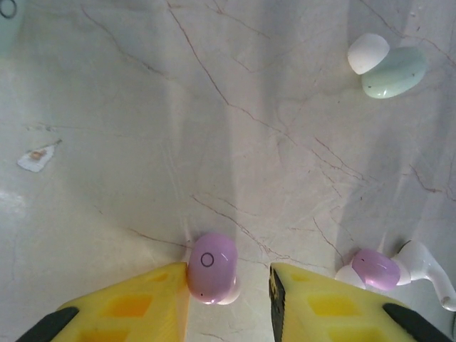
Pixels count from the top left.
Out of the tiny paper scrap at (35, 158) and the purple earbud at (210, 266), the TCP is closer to the purple earbud.
